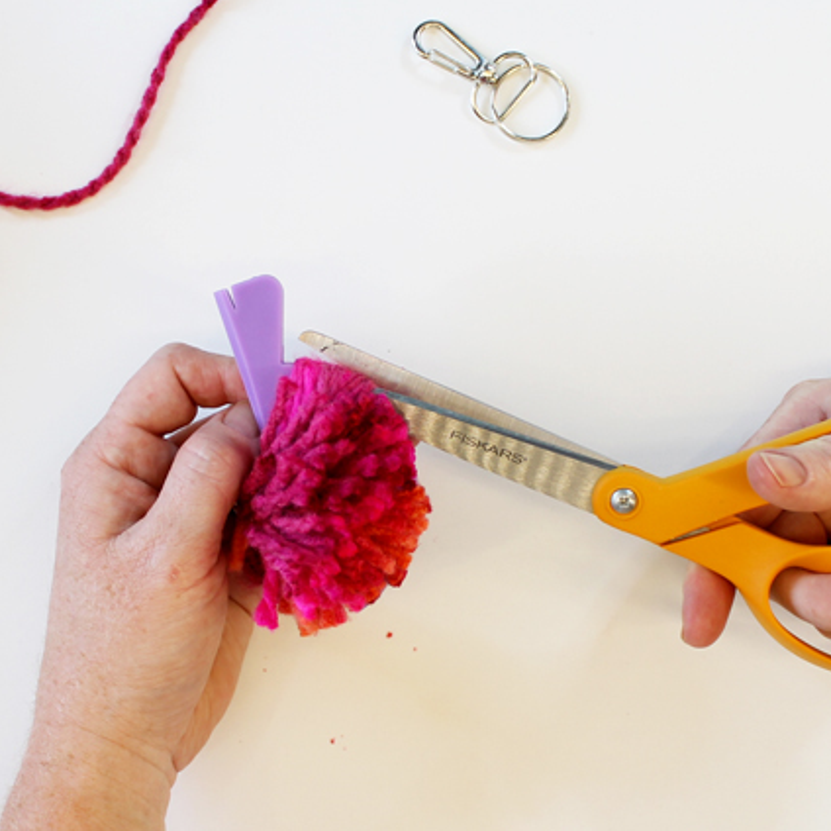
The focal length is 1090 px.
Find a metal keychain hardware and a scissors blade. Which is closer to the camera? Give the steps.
Metal keychain hardware: pixel (492, 79), depth ≈ 36.1 cm
Scissors blade: pixel (441, 394), depth ≈ 31.6 cm
Depths: 31.6 < 36.1
Answer: scissors blade
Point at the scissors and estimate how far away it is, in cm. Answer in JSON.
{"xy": [706, 490], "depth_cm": 29.9}
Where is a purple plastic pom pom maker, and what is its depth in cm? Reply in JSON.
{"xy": [257, 338], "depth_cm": 30.3}
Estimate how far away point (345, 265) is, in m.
0.360
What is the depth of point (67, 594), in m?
0.310
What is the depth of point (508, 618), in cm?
35.2
